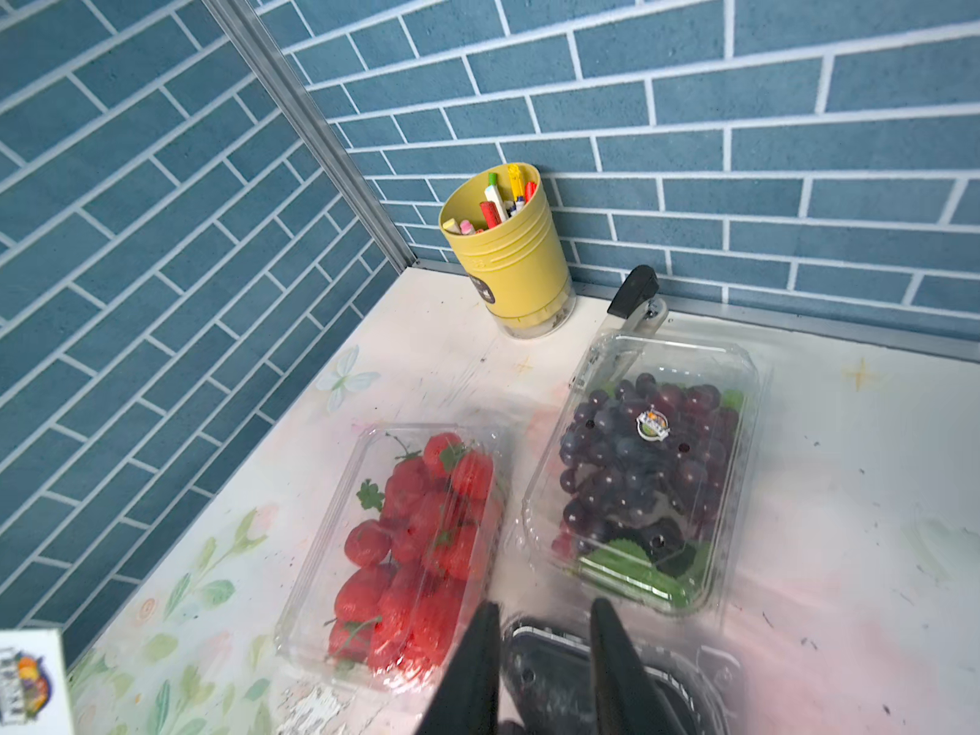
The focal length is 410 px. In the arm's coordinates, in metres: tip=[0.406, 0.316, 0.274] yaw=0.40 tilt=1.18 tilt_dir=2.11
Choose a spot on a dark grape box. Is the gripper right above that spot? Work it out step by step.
Dark grape box: pixel (645, 470)
Spot straight below the gripper: (658, 706)
Offset right in the image ≈ 0.023 m (measured in the arm's xy plane; from this camera angle, the point appears left of the landing spot)
Offset up in the image ≈ 0.123 m
Image right, in the arm's axes = (cos(yaw), sin(yaw)) = (cos(0.40), sin(0.40)) = (0.921, 0.389)
Image up, in the arm's axes = (-sin(yaw), cos(yaw)) = (-0.389, 0.921)
Move = offset right × image right + offset up × image up = 0.023 × (0.921, 0.389) + 0.123 × (-0.389, 0.921) = (-0.027, 0.122) m
Goal = tip + move = (0.406, 0.316) + (-0.027, 0.122) = (0.379, 0.438) m
Distance to move = √((-0.027)² + 0.122²) = 0.125 m
Lined up (within 0.02 m)? 0.125 ≥ 0.02, so no
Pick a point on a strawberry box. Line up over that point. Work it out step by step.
Strawberry box: pixel (410, 547)
Spot straight below the gripper: (658, 706)
Offset right in the image ≈ -0.185 m
Offset up in the image ≈ 0.102 m
Image right, in the arm's axes = (cos(yaw), sin(yaw)) = (cos(0.40), sin(0.40)) = (0.921, 0.389)
Image up, in the arm's axes = (-sin(yaw), cos(yaw)) = (-0.389, 0.921)
Move = offset right × image right + offset up × image up = -0.185 × (0.921, 0.389) + 0.102 × (-0.389, 0.921) = (-0.210, 0.022) m
Goal = tip + move = (0.406, 0.316) + (-0.210, 0.022) = (0.196, 0.338) m
Distance to move = √((-0.210)² + 0.022²) = 0.211 m
Lined up to begin with (within 0.02 m)? 0.211 ≥ 0.02, so no
